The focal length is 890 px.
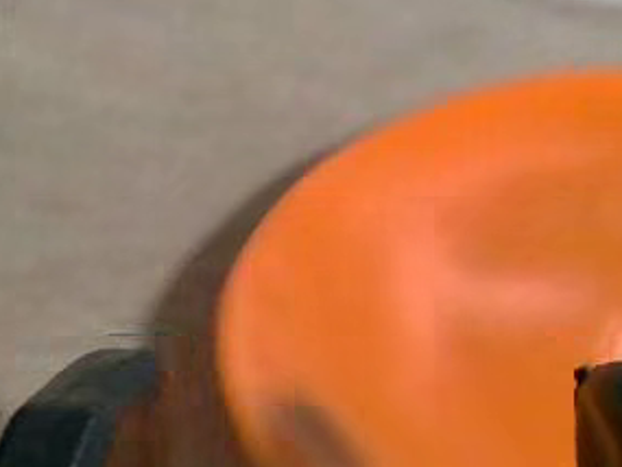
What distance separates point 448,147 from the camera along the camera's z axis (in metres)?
0.230

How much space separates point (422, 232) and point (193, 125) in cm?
7.0

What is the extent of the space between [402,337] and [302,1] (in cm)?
14.9

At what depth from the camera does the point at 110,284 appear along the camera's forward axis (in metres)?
0.185

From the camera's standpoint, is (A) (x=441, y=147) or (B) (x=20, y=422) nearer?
(B) (x=20, y=422)

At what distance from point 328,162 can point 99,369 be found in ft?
0.421

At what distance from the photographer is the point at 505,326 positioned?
185 mm

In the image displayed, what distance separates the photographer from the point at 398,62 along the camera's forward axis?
0.280 metres

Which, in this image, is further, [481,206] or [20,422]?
[481,206]

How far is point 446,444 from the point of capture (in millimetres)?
154

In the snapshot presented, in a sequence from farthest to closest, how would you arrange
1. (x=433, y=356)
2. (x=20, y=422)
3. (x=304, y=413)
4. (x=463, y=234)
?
(x=463, y=234), (x=433, y=356), (x=304, y=413), (x=20, y=422)

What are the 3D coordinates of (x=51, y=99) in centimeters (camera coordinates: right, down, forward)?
(-6.9, -3.5, 23.5)

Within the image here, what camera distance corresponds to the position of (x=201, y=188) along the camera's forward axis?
216 millimetres

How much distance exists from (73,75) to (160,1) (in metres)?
0.043

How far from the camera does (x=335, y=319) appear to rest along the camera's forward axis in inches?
6.85

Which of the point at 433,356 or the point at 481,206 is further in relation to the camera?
the point at 481,206

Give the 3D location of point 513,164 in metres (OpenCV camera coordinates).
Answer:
(0.052, -0.017, 0.230)

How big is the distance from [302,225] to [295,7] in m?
0.117

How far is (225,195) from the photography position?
215 millimetres

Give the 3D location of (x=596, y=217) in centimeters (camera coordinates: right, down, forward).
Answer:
(7.0, -0.3, 21.8)

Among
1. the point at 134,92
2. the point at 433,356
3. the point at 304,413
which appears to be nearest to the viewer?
the point at 304,413

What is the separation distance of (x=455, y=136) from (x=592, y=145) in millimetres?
39

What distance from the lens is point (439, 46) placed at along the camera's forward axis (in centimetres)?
29.3
